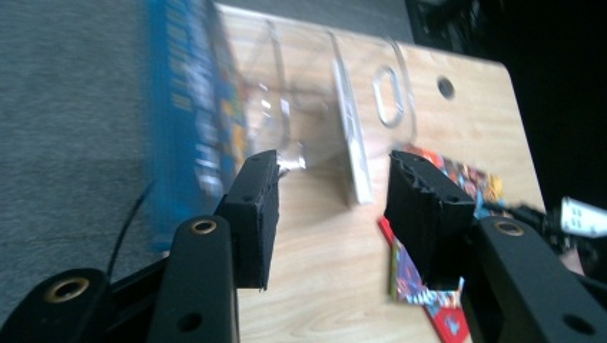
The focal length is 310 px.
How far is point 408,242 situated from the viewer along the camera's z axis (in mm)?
92

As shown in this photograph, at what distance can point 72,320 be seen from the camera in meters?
0.048

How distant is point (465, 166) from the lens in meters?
0.591

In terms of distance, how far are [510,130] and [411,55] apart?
31.6 cm

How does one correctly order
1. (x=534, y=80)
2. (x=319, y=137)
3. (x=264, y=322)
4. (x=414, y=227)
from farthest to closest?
1. (x=534, y=80)
2. (x=319, y=137)
3. (x=264, y=322)
4. (x=414, y=227)

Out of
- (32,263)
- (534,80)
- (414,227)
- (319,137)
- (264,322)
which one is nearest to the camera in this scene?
(414,227)

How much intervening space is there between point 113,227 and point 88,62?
1.712ft

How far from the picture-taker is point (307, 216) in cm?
44.3

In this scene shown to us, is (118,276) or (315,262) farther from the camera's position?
(118,276)

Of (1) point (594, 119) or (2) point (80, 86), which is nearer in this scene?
(2) point (80, 86)

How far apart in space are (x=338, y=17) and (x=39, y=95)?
1.216 meters

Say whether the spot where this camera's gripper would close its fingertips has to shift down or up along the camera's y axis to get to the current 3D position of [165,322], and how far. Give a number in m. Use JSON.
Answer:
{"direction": "down", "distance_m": 0.017}

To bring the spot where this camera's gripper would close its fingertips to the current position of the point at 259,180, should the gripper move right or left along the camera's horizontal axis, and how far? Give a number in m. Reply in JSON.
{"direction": "left", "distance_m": 0.022}

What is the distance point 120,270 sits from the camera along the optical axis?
0.866 metres

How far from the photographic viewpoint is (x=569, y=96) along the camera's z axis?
46.19 inches

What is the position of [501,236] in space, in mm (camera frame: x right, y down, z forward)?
(44, 14, 67)

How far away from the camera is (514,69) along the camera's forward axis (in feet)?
4.670

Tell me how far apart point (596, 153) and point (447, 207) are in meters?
1.389

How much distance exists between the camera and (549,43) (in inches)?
50.77

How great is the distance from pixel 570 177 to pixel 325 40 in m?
1.205

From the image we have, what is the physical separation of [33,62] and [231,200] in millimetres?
1159

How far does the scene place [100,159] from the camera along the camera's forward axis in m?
0.907

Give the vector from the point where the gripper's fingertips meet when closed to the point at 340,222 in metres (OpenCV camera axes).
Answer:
(0.046, 0.070, 0.352)

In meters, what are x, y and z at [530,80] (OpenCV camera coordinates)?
(0.996, -0.394, 1.340)

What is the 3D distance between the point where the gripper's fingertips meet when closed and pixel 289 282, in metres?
0.330

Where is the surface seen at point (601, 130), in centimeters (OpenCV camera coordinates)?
(102.9, -13.8, 105.7)
